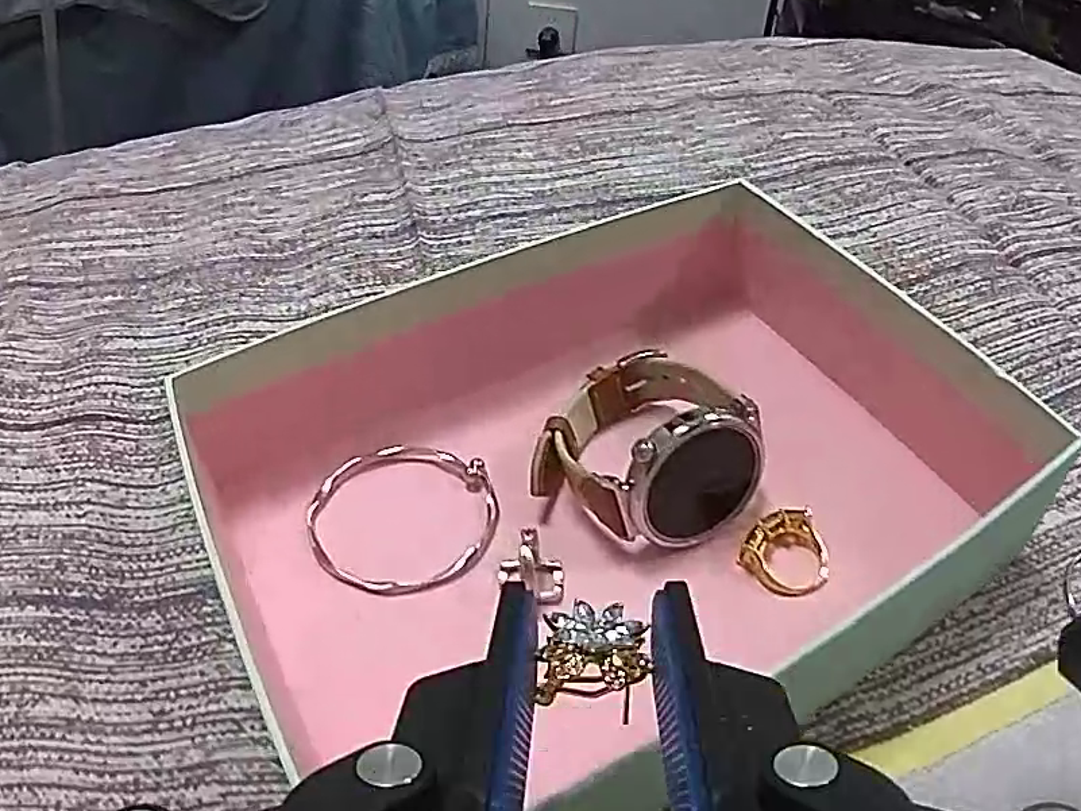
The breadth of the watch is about six centimetres.
